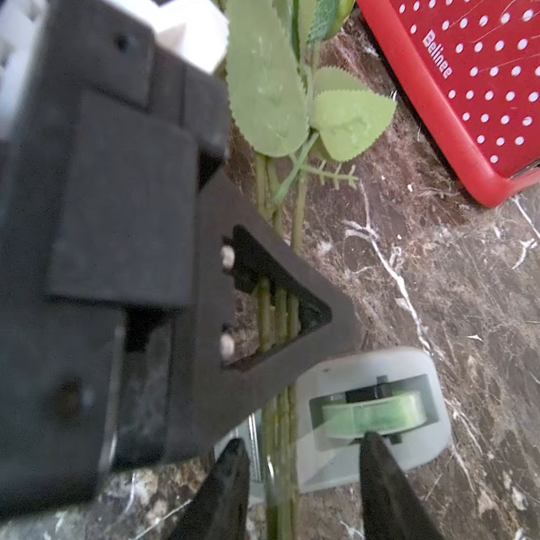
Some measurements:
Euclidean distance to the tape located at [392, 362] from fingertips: 87mm
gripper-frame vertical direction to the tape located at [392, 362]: down
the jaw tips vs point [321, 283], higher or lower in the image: lower
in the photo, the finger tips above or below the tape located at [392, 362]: below
